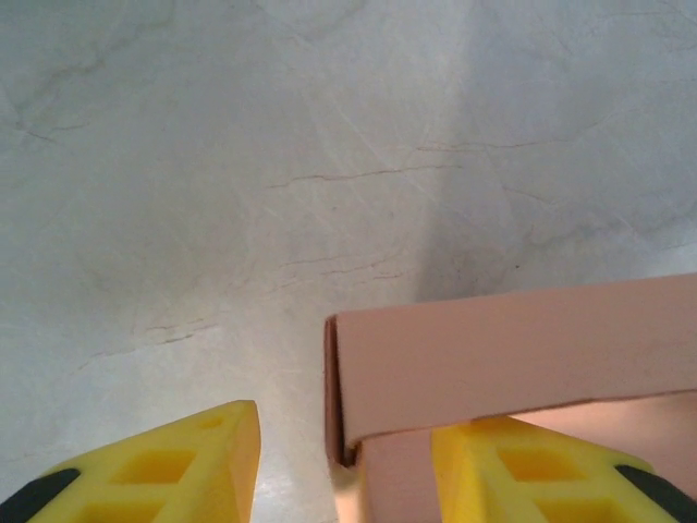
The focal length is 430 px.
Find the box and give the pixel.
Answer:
(512,353)

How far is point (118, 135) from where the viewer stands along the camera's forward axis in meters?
0.120

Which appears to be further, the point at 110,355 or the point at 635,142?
the point at 635,142

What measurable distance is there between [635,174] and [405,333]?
16.9cm

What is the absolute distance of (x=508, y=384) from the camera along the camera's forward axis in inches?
3.02

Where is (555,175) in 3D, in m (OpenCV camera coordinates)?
(0.087, -0.035, 0.173)

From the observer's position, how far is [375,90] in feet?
0.474

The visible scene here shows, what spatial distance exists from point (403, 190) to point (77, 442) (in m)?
0.129

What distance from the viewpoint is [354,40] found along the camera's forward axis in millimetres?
141

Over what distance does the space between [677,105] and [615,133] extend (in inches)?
1.61

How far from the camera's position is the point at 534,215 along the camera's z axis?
0.171m

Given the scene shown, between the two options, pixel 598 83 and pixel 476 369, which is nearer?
pixel 476 369

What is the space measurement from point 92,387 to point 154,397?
0.017 m

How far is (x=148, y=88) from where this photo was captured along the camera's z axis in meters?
0.122

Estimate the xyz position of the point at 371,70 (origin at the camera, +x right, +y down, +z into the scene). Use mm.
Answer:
(10, -65, 144)

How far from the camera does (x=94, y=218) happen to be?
0.120 metres

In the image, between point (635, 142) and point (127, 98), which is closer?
point (127, 98)

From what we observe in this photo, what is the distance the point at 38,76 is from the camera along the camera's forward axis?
0.370ft
